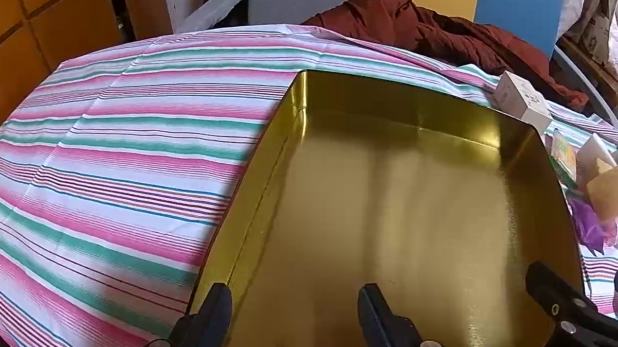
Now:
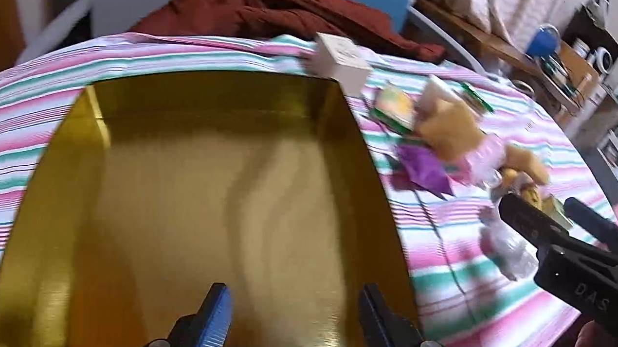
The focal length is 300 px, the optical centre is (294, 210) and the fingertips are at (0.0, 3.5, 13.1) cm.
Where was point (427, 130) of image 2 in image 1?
[592, 188]
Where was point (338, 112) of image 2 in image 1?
[532, 157]
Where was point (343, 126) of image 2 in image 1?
[536, 171]
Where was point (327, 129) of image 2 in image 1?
[515, 169]
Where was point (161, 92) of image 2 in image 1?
[363, 95]
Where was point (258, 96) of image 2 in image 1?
[454, 122]
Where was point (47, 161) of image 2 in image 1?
[265, 139]
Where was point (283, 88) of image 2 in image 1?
[481, 120]
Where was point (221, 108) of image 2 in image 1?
[413, 124]
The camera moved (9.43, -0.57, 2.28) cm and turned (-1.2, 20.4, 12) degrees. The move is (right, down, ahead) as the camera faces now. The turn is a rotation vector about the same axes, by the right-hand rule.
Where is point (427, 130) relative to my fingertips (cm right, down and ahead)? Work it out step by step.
In image 1: (592, 188)
Lens distortion: too large to triangulate
Depth by eye ≈ 29.9 cm
Right of the camera ≈ 14.6 cm
Down from the camera ≈ -8.8 cm
From the fingertips = (right, down, depth) − fingertips = (14.6, -8.8, 29.9) − (0.0, 3.5, 13.1) = (14.6, -12.3, 16.8) cm
Is that point where the fingertips would close? no
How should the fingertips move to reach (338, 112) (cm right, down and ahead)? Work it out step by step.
In image 1: (532, 157)
Lens distortion: too large to triangulate
Depth by eye ≈ 28.4 cm
Right of the camera ≈ 4.4 cm
Down from the camera ≈ -9.6 cm
From the fingertips = (right, down, depth) − fingertips = (4.4, -9.6, 28.4) − (0.0, 3.5, 13.1) = (4.4, -13.1, 15.3) cm
Is that point where the fingertips would close? no
